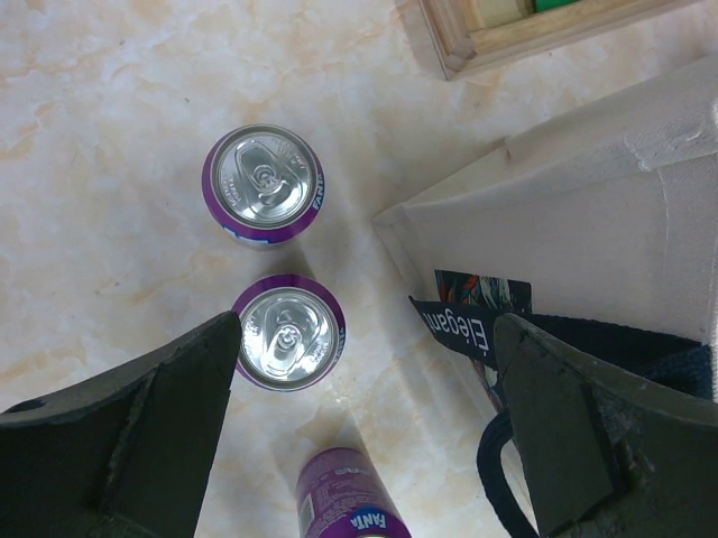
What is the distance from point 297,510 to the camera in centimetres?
31.2

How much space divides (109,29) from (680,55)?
0.493 m

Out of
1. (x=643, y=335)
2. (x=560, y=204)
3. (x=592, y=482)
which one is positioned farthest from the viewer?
(x=560, y=204)

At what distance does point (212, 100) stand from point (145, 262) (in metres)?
0.130

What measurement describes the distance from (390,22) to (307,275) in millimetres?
215

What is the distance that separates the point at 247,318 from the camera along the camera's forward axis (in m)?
0.222

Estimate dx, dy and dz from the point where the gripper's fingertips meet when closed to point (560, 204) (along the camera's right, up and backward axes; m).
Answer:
(0.074, 0.044, -0.018)

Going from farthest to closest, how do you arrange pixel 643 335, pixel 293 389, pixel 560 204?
pixel 293 389
pixel 560 204
pixel 643 335

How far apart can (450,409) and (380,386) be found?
6.4 cm

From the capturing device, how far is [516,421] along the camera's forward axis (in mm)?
127

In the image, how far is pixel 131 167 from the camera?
31.4 cm

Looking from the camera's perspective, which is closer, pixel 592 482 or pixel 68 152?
pixel 592 482

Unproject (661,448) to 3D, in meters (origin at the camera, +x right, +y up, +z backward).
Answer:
(0.044, -0.027, -0.065)

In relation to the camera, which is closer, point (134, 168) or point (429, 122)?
point (134, 168)

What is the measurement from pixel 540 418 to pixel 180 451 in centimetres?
8.9

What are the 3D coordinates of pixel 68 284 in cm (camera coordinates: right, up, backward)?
(-20.9, -1.0, -30.6)

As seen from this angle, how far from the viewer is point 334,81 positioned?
344 millimetres

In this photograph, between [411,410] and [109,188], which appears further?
[411,410]

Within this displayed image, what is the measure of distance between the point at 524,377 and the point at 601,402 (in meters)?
0.040

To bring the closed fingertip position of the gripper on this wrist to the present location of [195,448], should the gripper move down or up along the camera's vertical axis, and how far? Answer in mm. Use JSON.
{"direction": "down", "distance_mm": 27}

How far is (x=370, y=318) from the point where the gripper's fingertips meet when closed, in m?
0.203

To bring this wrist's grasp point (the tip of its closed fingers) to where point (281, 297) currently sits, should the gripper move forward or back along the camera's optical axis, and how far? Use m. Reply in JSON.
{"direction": "forward", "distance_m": 0.076}

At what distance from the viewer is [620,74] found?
0.398m

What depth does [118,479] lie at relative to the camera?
7.9 centimetres

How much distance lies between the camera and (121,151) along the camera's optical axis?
1.025 feet

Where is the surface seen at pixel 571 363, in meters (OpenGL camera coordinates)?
(0.047, -0.021, -0.098)

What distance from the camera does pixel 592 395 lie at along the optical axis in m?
0.085
